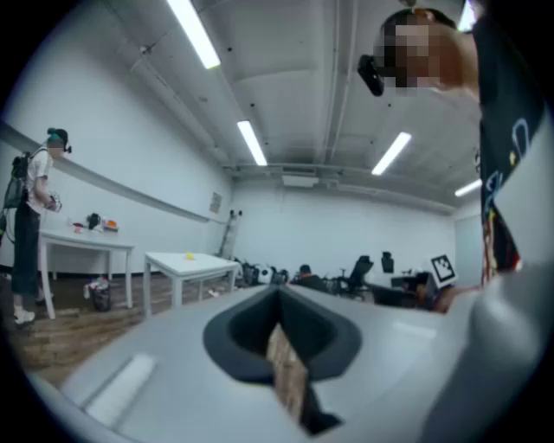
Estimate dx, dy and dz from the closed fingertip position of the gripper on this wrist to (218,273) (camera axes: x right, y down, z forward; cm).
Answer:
(-62.5, 48.0, 111.6)

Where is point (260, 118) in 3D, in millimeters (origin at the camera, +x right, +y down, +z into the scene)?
(-375, -2134, 2240)

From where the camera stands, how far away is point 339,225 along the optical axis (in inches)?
142.06

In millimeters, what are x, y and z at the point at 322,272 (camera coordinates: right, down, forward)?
(1242, 1439, 3450)

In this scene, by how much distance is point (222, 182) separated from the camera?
3769 millimetres

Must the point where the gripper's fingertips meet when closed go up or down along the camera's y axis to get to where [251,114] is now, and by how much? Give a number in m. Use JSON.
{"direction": "up", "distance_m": 2.202}

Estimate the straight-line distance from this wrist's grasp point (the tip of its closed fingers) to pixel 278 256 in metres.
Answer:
3.737

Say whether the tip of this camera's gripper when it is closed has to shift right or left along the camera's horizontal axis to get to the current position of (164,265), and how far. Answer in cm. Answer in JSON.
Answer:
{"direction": "left", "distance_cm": 87.0}

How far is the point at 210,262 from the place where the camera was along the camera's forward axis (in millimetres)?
1258

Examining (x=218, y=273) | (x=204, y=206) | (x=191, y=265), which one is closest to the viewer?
(x=191, y=265)

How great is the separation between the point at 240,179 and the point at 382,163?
417.8 centimetres

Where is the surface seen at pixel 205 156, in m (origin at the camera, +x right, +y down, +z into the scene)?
(-1.849, -1.681, 2.856)

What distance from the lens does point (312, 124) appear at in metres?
2.260

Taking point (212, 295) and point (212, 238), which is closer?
point (212, 295)

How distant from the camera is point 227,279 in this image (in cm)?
301.5

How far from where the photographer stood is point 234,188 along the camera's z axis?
4.404 metres

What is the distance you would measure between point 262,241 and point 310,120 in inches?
130.70

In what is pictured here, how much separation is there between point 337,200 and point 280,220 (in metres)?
1.830

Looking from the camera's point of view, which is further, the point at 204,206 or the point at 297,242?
the point at 297,242

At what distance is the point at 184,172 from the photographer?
238.5cm

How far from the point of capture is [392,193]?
303.8cm

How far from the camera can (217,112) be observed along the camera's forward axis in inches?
79.06

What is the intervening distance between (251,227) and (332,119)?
352.5 cm

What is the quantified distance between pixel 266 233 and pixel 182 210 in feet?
7.675

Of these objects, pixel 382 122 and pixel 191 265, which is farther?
pixel 382 122

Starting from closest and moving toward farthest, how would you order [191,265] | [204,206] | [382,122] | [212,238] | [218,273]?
[191,265], [218,273], [382,122], [204,206], [212,238]

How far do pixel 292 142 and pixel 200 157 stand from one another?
2.263 m
